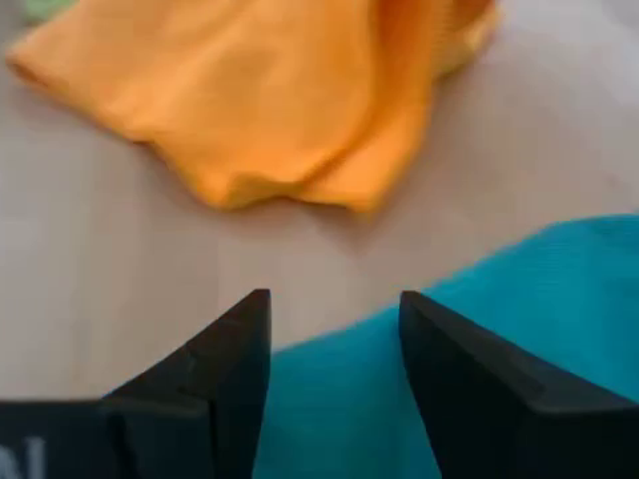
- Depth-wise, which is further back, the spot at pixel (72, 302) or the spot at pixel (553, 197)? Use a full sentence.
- Of the spot at pixel (72, 302) and the spot at pixel (553, 197), the one farther from the camera is the spot at pixel (553, 197).
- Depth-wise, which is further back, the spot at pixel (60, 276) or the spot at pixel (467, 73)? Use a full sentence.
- Of the spot at pixel (60, 276) and the spot at pixel (467, 73), the one farther from the camera is the spot at pixel (467, 73).
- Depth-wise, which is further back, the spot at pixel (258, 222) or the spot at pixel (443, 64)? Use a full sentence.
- Of the spot at pixel (258, 222) and the spot at pixel (443, 64), the one farther from the camera is the spot at pixel (443, 64).
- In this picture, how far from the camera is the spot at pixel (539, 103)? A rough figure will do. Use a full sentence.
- From where the picture was taken, the spot at pixel (539, 103) is about 8 in away.
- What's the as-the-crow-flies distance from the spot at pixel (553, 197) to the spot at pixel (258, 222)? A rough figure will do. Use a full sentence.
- The distance from the spot at pixel (553, 197) to the spot at pixel (258, 222) is 4 in.
